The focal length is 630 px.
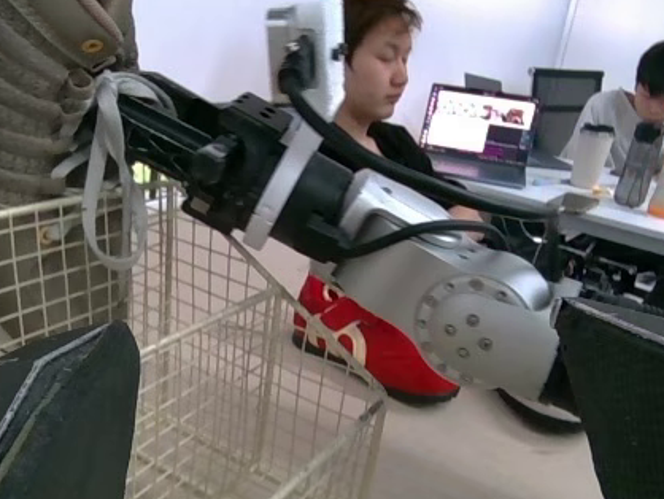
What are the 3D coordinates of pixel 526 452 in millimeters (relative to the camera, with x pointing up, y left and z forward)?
(-135, -130, 417)

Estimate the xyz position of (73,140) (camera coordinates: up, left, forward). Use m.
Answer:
(0.045, 0.106, 0.253)

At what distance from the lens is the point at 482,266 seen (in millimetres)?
265

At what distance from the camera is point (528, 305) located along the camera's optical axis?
0.26 meters

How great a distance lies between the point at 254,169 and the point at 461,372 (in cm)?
12.6

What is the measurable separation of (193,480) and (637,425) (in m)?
0.30

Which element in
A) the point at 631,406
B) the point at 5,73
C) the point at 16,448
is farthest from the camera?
the point at 5,73

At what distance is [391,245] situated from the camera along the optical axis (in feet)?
0.90

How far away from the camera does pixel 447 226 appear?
0.27 meters

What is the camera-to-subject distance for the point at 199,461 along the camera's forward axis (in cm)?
35.3

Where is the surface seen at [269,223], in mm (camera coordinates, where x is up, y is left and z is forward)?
(11, 27, 270)

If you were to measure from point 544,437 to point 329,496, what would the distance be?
19.4 centimetres

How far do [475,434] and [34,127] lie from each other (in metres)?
0.34

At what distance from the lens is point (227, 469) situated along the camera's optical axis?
1.145 feet

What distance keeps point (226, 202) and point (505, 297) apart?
12.5cm

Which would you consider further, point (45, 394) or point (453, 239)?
point (453, 239)

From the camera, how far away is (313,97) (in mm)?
280

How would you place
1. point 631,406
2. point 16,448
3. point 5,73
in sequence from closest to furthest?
point 16,448, point 631,406, point 5,73

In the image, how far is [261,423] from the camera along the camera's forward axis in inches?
13.74

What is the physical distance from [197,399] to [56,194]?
0.18 meters

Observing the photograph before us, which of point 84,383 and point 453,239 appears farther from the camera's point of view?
point 453,239

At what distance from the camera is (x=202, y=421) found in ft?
1.26

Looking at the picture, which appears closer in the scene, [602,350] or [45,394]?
[45,394]
